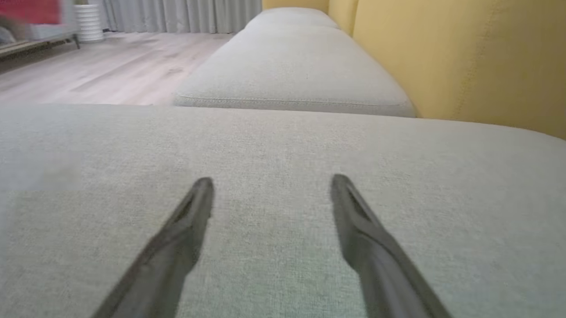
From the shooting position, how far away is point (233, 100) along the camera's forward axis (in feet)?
1.994

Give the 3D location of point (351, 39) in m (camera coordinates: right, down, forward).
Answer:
(0.271, -0.475, 1.161)

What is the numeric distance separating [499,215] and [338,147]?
0.160m

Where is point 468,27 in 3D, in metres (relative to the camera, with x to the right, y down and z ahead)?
(0.333, -0.237, 0.528)

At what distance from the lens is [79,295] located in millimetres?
172

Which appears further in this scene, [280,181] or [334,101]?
[334,101]

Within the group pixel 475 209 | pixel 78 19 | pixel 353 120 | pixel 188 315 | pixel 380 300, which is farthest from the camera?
pixel 78 19

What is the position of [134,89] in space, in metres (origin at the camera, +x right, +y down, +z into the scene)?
(-0.893, -0.418, 1.680)

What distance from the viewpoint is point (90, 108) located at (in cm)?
43.3

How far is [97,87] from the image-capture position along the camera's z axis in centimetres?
169.6

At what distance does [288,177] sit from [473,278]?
0.521ft

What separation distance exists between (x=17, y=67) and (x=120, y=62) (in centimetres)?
77.1

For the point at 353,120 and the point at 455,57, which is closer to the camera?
the point at 353,120

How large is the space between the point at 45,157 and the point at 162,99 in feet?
4.479

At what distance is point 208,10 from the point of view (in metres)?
3.466

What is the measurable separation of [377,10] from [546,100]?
0.746 metres

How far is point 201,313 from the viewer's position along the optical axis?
16.8cm

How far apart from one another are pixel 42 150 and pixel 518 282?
1.492 feet

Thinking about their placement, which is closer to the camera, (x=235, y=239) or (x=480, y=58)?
(x=235, y=239)

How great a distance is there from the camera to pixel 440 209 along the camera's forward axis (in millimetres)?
251

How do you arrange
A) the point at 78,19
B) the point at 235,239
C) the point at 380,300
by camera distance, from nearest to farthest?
1. the point at 380,300
2. the point at 235,239
3. the point at 78,19

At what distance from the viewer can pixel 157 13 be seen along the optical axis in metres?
3.482

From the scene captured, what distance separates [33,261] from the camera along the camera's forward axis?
188mm
